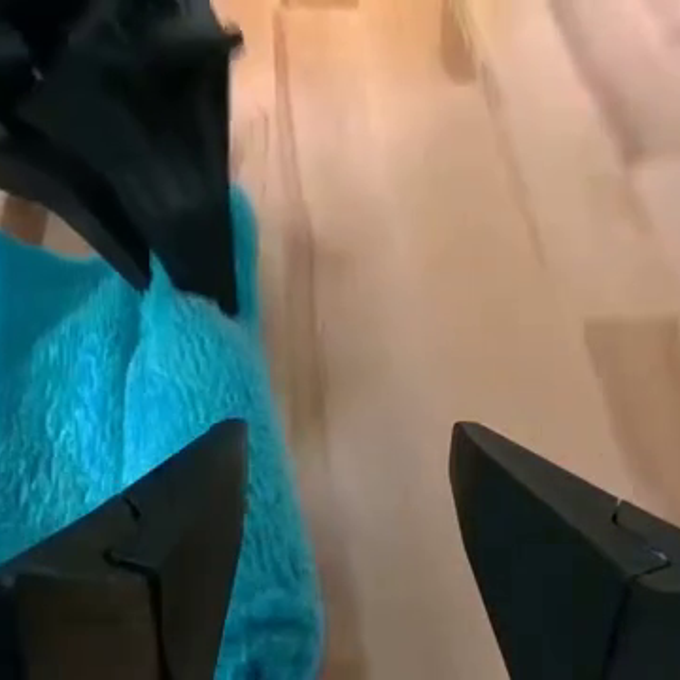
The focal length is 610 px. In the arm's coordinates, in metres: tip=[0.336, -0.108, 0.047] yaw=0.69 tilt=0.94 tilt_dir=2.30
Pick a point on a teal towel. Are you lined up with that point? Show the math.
Teal towel: pixel (70, 444)
Where the gripper would land, going straight down: (356, 554)
Gap right in the picture ≈ -0.082 m
Gap up in the picture ≈ 0.030 m
Picture right, in the arm's axes = (cos(yaw), sin(yaw)) = (cos(0.69), sin(0.69)) = (0.771, 0.637)
Picture up, in the arm's axes = (-sin(yaw), cos(yaw)) = (-0.637, 0.771)
Move = gap right × picture right + gap up × picture up = -0.082 × (0.771, 0.637) + 0.030 × (-0.637, 0.771) = (-0.082, -0.029) m
Target = tip + move = (0.336, -0.108) + (-0.082, -0.029) = (0.254, -0.137) m
Length of the move = √((-0.082)² + (-0.029)²) = 0.087 m
Lined up (within 0.02 m)? 0.087 ≥ 0.02, so no
